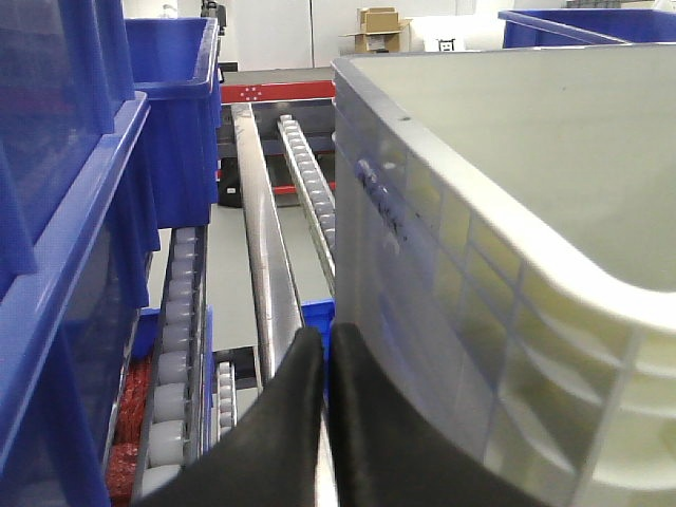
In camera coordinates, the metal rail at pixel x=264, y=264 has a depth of 50.8 centimeters.
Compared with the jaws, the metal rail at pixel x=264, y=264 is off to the left.
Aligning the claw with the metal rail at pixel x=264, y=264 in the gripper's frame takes 5.3 centimeters to the left and 14.6 centimeters down.
